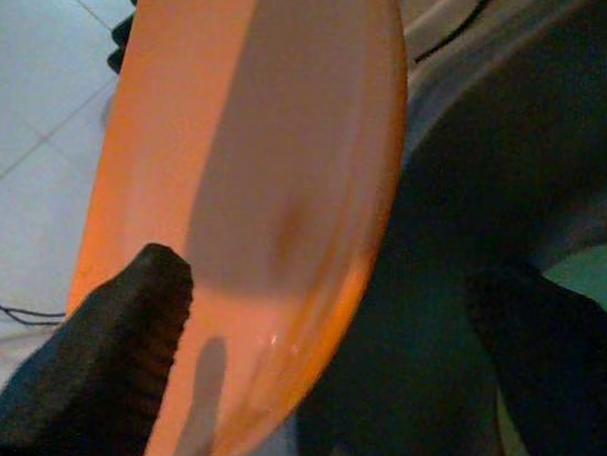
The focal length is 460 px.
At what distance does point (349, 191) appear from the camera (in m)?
0.089

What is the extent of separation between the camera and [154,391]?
7.8cm

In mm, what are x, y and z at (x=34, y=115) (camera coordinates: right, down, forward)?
(-502, -210, 843)

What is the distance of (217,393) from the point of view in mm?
130

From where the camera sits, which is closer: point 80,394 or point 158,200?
point 80,394

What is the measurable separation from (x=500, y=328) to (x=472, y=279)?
0.013 meters

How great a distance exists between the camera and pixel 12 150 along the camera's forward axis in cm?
82.3

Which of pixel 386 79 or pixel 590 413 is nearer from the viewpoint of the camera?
pixel 590 413

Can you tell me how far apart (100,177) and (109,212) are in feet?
0.083

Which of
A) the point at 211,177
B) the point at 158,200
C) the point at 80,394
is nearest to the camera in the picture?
the point at 80,394

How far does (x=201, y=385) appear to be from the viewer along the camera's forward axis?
0.452ft

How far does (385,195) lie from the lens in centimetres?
8.5

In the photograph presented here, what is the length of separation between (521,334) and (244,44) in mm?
150

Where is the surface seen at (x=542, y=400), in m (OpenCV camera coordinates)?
(0.040, 0.029, 0.074)

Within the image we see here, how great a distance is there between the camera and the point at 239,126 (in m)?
0.172

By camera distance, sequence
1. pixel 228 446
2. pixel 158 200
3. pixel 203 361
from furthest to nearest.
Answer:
pixel 158 200
pixel 203 361
pixel 228 446

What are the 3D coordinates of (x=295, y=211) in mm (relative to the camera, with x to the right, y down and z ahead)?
(-2, -5, 123)

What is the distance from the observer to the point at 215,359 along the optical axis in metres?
0.137

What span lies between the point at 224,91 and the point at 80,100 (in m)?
0.813

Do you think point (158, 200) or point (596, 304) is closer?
point (596, 304)

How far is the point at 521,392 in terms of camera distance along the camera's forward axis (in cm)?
8.0

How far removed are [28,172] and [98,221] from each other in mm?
701

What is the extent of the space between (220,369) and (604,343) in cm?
10.0
